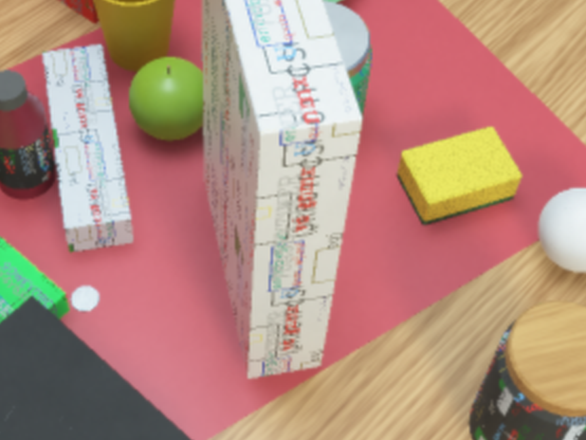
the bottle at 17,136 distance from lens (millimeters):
870
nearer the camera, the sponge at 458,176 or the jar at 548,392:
jar
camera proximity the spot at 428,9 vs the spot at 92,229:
spot at 92,229
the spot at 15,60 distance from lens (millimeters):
1022
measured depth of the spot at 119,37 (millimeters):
977
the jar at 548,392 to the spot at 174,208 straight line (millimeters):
357
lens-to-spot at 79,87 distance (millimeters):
961
